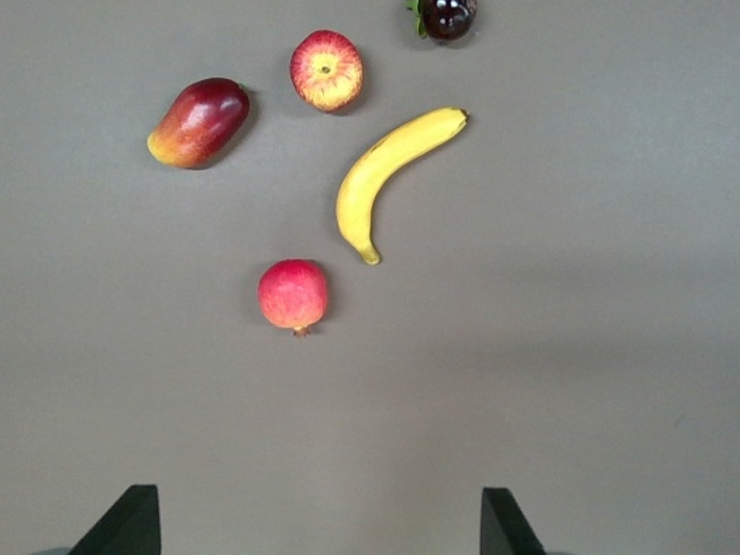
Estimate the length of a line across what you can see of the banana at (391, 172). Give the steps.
Physical size ≈ 16.2 cm
Endpoints: (348, 241), (430, 111)
Apparent size = √((430 - 348)² + (241 - 111)²) = 154 px
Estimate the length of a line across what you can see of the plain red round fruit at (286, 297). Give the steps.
Physical size ≈ 7.5 cm
Endpoints: (258, 297), (327, 297)
Apparent size = 327 - 258 = 69 px
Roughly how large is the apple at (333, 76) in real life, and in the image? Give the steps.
Physical size ≈ 7.5 cm
Endpoints: (300, 43), (355, 98)
Apparent size = √((355 - 300)² + (98 - 43)²) = 78 px
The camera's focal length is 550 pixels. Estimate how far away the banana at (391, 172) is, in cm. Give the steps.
Distance from the camera = focal length × physical size / apparent size = 550 × 16.2 / 154 = 57.9 cm
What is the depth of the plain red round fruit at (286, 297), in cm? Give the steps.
Distance from the camera = focal length × physical size / apparent size = 550 × 7.5 / 69 = 59.8 cm
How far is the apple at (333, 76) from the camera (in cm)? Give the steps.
Distance from the camera = focal length × physical size / apparent size = 550 × 7.5 / 78 = 52.9 cm
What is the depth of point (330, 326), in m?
0.658
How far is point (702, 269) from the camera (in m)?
0.611
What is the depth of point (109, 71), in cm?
61.2
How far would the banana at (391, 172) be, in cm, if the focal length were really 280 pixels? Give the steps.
Distance from the camera = focal length × physical size / apparent size = 280 × 16.2 / 154 = 29.5 cm
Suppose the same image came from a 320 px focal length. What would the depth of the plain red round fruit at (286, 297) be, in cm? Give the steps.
Distance from the camera = focal length × physical size / apparent size = 320 × 7.5 / 69 = 34.8 cm
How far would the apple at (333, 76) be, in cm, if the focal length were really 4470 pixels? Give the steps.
Distance from the camera = focal length × physical size / apparent size = 4470 × 7.5 / 78 = 429.8 cm
